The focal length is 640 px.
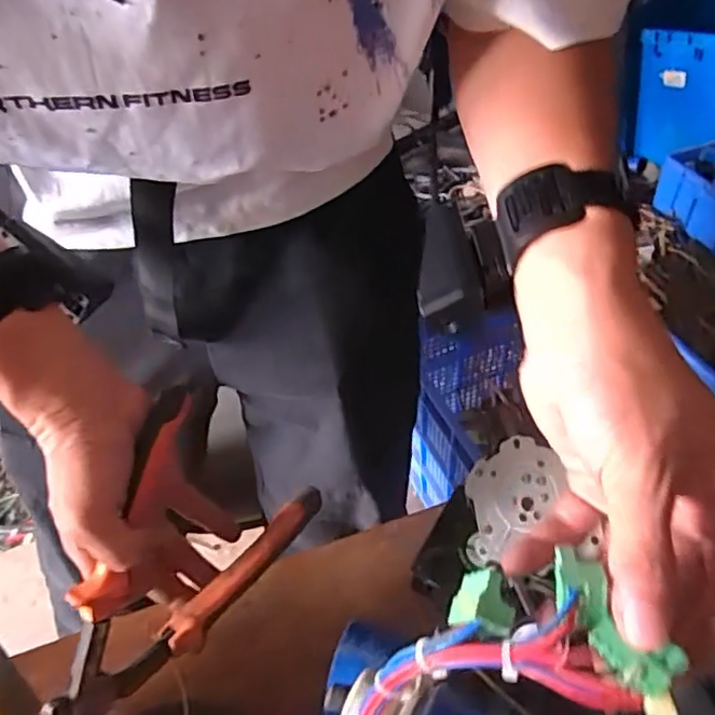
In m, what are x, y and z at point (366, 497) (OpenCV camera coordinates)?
(0.009, 0.135, 0.625)

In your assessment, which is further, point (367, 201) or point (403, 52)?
point (367, 201)

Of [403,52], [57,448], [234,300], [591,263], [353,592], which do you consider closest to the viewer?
[591,263]

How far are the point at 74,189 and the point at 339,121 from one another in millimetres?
209

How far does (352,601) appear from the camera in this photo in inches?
18.04

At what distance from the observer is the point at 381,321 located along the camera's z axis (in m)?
0.55

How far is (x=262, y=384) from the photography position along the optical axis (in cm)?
56.3

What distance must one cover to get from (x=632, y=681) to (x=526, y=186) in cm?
19.1

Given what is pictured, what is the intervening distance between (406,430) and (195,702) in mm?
307

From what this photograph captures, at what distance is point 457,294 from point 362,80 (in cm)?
12.3

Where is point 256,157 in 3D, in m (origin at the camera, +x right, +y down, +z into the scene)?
(-0.052, -0.103, 0.326)

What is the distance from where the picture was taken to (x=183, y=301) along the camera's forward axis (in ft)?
1.65

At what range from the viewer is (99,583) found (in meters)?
0.35

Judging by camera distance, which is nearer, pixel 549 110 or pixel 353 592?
pixel 549 110

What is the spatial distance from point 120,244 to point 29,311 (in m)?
0.13

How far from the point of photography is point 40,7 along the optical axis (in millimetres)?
229

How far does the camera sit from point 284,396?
1.858ft

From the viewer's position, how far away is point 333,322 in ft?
1.69

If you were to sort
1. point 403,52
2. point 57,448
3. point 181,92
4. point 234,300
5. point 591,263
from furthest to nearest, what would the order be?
point 234,300
point 57,448
point 403,52
point 181,92
point 591,263

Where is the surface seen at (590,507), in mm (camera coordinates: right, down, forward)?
(99, 63, 272)

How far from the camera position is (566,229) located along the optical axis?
0.26 metres

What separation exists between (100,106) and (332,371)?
0.30 m

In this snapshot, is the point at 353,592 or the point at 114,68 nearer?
the point at 114,68
